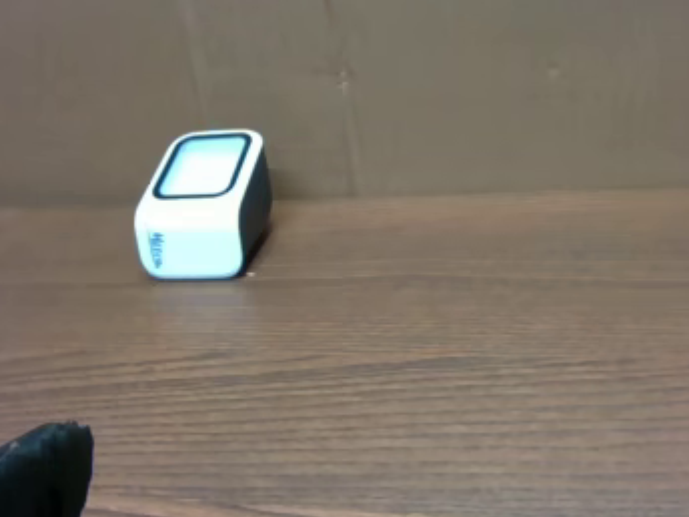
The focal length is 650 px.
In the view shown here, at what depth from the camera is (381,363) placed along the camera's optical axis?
16.26 inches

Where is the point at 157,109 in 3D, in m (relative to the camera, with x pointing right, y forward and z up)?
(-0.187, 0.665, 0.151)

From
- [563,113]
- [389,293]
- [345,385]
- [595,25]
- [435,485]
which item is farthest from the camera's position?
[563,113]

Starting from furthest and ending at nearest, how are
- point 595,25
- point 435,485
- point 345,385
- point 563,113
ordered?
point 563,113, point 595,25, point 345,385, point 435,485

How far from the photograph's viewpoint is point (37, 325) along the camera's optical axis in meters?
0.52

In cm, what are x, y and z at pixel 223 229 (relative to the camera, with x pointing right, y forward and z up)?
(-9.3, 51.5, 2.3)

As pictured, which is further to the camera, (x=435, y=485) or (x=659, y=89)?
(x=659, y=89)

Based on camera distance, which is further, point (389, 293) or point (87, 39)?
point (87, 39)

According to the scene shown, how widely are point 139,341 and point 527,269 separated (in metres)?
0.29

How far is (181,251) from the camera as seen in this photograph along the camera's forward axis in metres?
0.53

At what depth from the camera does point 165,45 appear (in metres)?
0.63

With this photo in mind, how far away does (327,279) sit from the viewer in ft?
1.69

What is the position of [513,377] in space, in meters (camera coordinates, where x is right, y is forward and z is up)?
(0.101, 0.382, -0.070)

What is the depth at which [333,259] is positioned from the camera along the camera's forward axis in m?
0.54

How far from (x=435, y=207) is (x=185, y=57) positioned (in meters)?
0.28

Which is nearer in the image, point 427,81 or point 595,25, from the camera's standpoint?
point 595,25

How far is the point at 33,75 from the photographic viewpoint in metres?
0.68

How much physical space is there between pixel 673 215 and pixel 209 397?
396mm

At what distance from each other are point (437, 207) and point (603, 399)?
0.29 metres

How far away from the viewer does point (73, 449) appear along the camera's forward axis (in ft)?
0.32

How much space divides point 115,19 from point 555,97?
42.3 cm

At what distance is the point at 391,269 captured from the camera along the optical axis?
0.51 m

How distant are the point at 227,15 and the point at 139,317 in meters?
0.29
